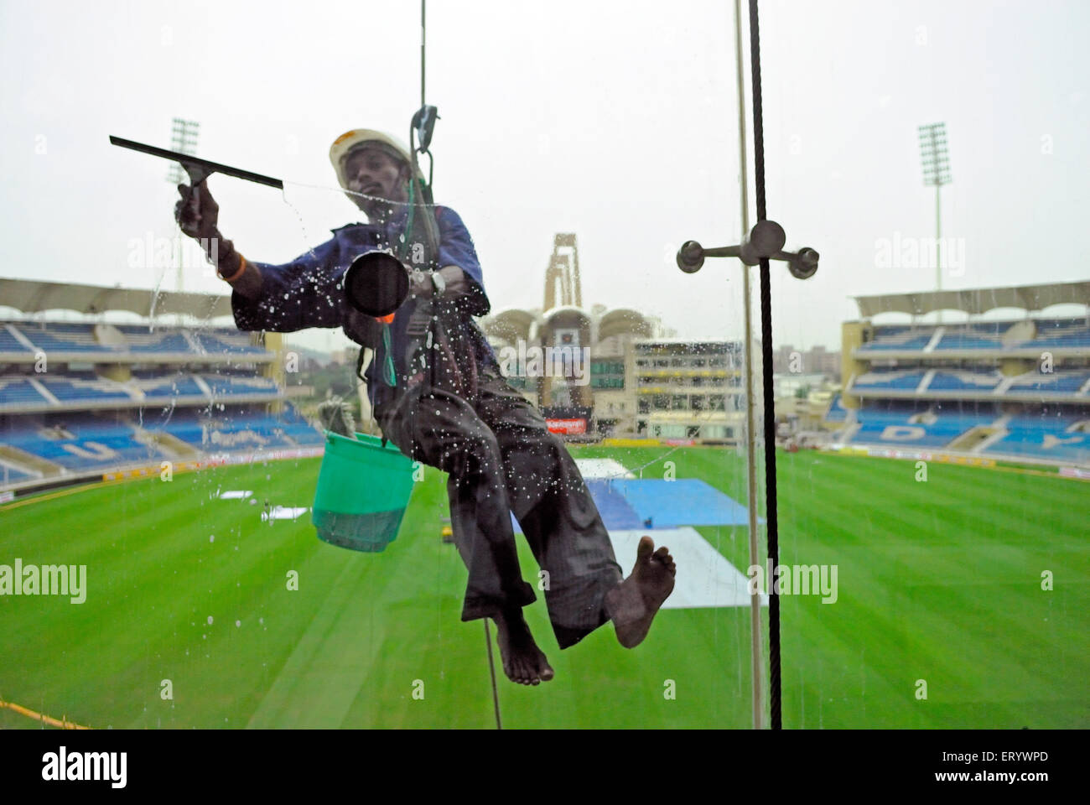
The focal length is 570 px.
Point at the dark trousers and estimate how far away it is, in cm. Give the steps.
Pixel: (506, 485)
Opposite edges: (418, 386), (595, 626)
Span in the image = √((595 − 418)² + (626 − 386)²) = 298 px
True span ≈ 79.9 cm
Depth = focal length × true span ÷ span in the image = 570 × 79.9 ÷ 298 = 152.8 cm
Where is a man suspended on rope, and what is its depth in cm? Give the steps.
Pixel: (454, 409)
Opposite edges: (202, 182), (625, 645)
Span in the image = √((625 − 202)² + (645 − 182)²) = 627 px
True span ≈ 167.0 cm
Depth = focal length × true span ÷ span in the image = 570 × 167.0 ÷ 627 = 151.8 cm
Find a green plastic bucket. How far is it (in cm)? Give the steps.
Pixel: (360, 492)
Opposite edges: (353, 550), (367, 435)
Span in the image = √((367 − 353)² + (550 − 435)²) = 116 px
True span ≈ 31.9 cm
Depth = focal length × true span ÷ span in the image = 570 × 31.9 ÷ 116 = 156.8 cm
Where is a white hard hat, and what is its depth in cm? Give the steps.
Pixel: (359, 141)
Opposite edges: (329, 152), (404, 146)
Span in the image = √((404 − 329)² + (152 − 146)²) = 75 px
True span ≈ 20.2 cm
Depth = focal length × true span ÷ span in the image = 570 × 20.2 ÷ 75 = 153.5 cm
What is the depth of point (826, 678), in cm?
179.4
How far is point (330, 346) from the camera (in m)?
1.536
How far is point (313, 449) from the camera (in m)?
1.569
